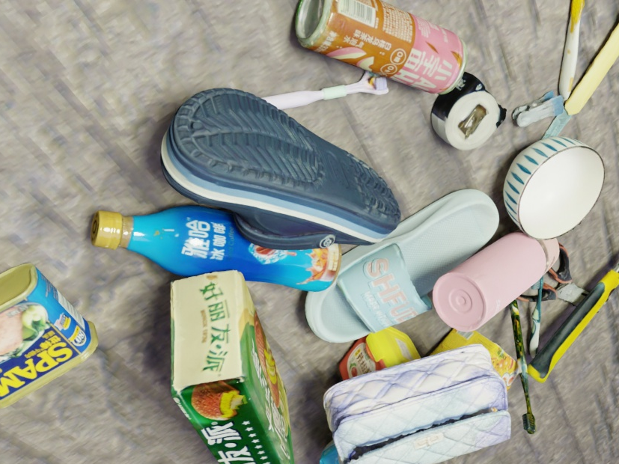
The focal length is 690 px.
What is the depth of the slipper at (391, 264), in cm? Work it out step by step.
Edges: (309, 327), (499, 216)
Real size parallel to the image plane ≈ 23.9 cm
Size in pixels = sqrt((499 - 309)^2 + (327 - 216)^2) = 220 px
Depth = focal length * real size / size in pixels = 690 * 23.9 / 220 = 75.0 cm
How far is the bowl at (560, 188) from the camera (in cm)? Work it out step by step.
Edges: (553, 136), (553, 238)
Real size parallel to the image plane ≈ 11.5 cm
Size in pixels = 238 - 136 = 102 px
Depth = focal length * real size / size in pixels = 690 * 11.5 / 102 = 77.8 cm
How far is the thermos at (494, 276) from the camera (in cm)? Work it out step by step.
Edges: (445, 322), (556, 239)
Real size parallel to the image plane ≈ 15.6 cm
Size in pixels = sqrt((556 - 445)^2 + (322 - 239)^2) = 139 px
Depth = focal length * real size / size in pixels = 690 * 15.6 / 139 = 77.4 cm
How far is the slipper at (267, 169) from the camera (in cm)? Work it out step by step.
Edges: (177, 108), (385, 238)
Real size parallel to the image plane ≈ 21.1 cm
Size in pixels = sqrt((385 - 177)^2 + (238 - 108)^2) = 245 px
Depth = focal length * real size / size in pixels = 690 * 21.1 / 245 = 59.4 cm
